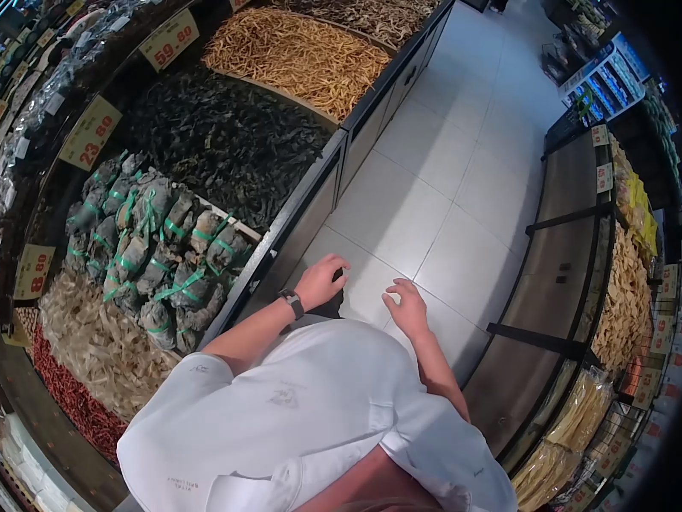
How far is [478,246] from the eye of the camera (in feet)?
5.417

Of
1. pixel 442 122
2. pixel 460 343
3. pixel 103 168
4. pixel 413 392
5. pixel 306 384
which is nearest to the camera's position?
pixel 306 384

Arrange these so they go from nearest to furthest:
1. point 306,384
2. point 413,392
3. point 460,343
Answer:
point 306,384
point 413,392
point 460,343

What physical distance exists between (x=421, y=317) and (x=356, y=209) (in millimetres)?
1072

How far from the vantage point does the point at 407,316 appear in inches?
21.57

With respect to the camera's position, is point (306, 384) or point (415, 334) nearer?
point (306, 384)

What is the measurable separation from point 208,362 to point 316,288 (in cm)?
26.3

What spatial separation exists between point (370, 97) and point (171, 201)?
670 millimetres

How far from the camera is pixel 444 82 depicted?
5.527 feet

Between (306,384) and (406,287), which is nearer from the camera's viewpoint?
(306,384)

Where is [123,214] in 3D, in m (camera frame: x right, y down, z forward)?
(-0.527, -0.110, 0.472)

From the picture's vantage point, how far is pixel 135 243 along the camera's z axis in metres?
0.464

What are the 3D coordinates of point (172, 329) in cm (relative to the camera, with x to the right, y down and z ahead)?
(-43.1, 19.3, 55.5)

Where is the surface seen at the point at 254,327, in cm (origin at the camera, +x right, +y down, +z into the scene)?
(-15.2, 12.7, 43.6)

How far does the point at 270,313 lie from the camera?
46.7cm

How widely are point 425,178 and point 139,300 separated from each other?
1.689 meters

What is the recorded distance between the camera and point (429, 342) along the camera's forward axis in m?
0.529

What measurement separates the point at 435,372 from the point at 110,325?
855mm

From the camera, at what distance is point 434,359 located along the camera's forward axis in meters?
0.505

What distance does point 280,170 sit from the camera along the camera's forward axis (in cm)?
66.3

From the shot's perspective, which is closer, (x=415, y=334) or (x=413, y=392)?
(x=413, y=392)

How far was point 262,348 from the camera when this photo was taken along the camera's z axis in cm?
42.8

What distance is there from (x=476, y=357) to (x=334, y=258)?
1.468 m
